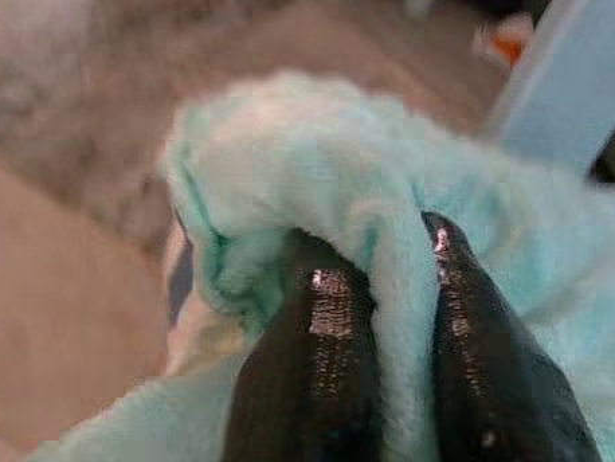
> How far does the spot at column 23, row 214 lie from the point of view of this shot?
58.5 centimeters
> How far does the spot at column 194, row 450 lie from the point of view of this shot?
7.7 centimeters
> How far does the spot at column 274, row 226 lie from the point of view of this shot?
9.3 centimeters
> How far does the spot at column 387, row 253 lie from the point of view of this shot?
6.9 centimeters
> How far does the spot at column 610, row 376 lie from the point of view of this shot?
9.3 centimeters
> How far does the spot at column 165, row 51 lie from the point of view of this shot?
88.7 centimeters
